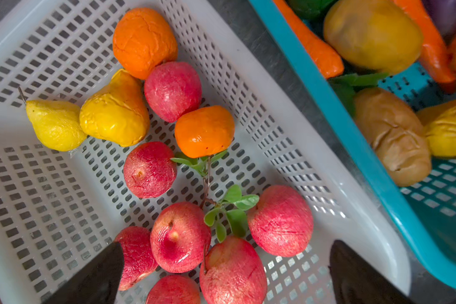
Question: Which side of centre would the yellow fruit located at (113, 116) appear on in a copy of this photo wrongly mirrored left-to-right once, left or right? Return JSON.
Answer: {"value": "right"}

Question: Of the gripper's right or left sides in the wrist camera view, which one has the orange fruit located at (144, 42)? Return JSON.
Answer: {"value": "left"}

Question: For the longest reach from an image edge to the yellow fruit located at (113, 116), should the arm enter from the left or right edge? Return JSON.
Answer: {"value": "right"}

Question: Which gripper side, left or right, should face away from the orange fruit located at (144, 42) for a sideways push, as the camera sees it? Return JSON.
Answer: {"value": "right"}

